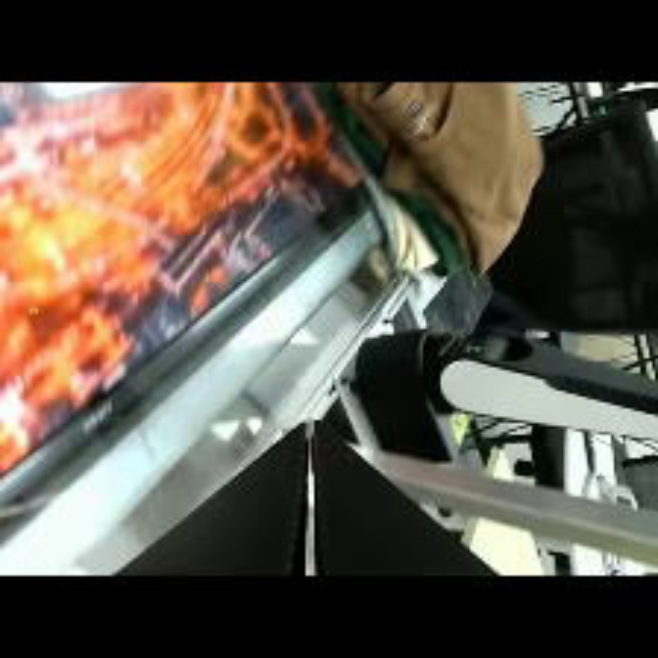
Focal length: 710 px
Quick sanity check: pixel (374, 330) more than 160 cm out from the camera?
nope

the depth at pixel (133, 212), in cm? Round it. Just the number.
50

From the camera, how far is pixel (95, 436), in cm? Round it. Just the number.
45

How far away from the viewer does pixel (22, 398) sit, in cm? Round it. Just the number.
41

